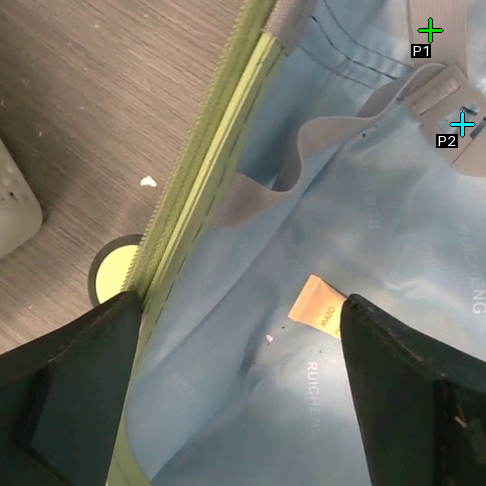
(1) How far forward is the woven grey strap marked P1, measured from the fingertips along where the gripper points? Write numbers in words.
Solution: Twelve centimetres.
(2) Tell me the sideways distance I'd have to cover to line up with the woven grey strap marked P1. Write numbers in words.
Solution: Right: nine centimetres.
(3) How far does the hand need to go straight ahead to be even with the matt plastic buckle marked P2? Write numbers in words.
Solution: Ten centimetres.
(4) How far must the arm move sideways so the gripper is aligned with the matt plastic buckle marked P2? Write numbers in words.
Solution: Right: eleven centimetres.
